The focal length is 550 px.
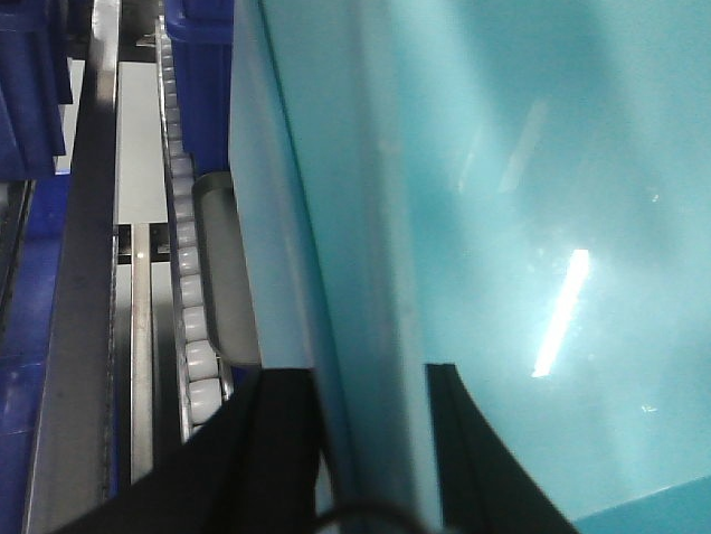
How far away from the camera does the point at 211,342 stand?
44.3 centimetres

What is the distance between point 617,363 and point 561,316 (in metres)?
0.027

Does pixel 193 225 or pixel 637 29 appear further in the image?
pixel 193 225

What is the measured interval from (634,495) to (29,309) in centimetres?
41.5

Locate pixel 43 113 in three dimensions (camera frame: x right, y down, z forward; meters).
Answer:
(-0.272, -0.133, 0.472)

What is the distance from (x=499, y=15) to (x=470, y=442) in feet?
0.586

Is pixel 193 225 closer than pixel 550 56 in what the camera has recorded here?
No

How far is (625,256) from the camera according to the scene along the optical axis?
0.714 feet

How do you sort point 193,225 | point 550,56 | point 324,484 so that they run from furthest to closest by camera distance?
point 193,225, point 550,56, point 324,484

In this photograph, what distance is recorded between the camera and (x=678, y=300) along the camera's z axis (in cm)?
22.4

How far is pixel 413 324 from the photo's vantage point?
0.079 metres

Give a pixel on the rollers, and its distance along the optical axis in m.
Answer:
[197,358], 0.446 m

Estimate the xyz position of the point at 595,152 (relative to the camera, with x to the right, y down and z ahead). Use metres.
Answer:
(0.093, -0.044, 0.216)

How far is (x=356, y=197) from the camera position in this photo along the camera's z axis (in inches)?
3.29

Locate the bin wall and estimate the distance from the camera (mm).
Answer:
(501,222), 218 mm

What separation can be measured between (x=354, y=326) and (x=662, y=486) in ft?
0.628

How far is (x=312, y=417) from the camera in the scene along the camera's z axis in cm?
9.7

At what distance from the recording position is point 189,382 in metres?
0.440

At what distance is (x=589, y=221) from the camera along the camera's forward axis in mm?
216
